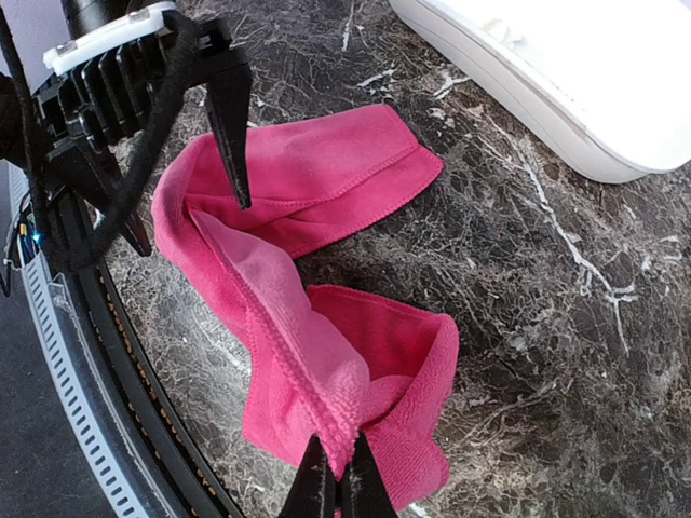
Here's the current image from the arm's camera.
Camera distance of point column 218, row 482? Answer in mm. Approx. 246 millimeters
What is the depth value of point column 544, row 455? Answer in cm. Approx. 21.1 centimeters
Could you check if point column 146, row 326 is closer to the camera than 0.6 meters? Yes
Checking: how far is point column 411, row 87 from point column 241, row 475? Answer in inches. Approx. 14.1 inches
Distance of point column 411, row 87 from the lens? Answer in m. Approx. 0.311 meters
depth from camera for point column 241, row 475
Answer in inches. Approx. 9.6 inches
